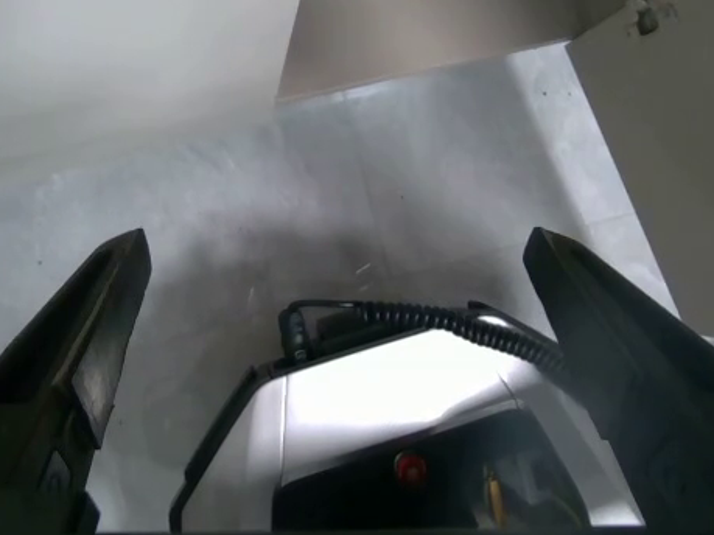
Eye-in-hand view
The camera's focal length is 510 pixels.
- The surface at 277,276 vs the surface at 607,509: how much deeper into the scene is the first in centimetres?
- By about 16.9 cm.
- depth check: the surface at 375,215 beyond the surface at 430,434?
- Yes.
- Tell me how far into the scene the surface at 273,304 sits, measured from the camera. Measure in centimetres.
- Around 69.9 cm.
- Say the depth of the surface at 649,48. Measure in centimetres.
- About 57.8 cm from the camera.
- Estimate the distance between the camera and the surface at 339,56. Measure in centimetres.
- 57.0 cm or so.
